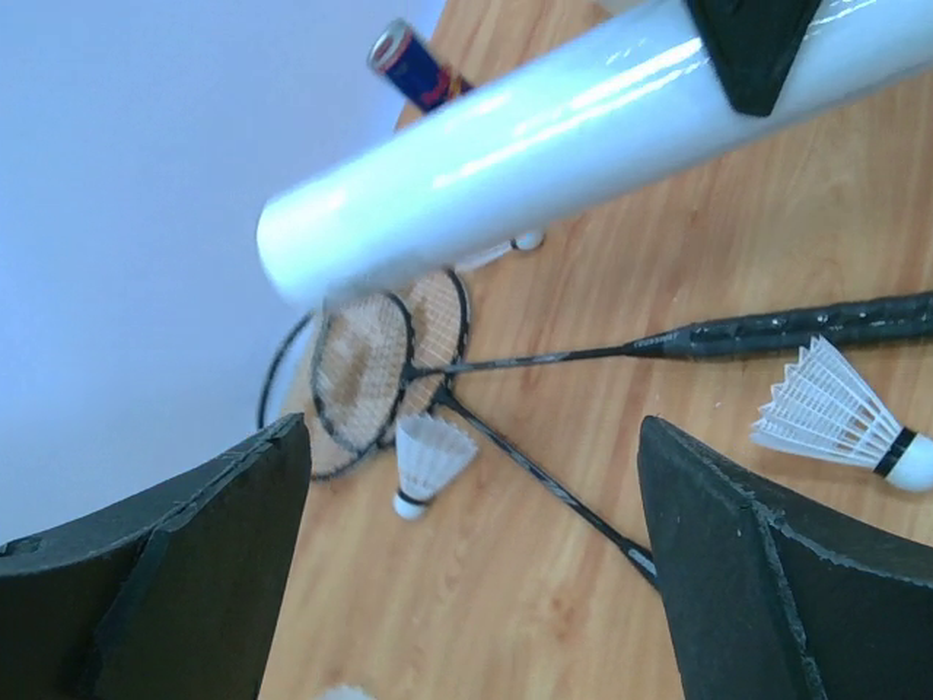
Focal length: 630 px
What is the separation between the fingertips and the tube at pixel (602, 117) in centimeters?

14.0 cm

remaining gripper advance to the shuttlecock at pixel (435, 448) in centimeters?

15.7 cm

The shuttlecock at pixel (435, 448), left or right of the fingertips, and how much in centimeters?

3.2 cm left

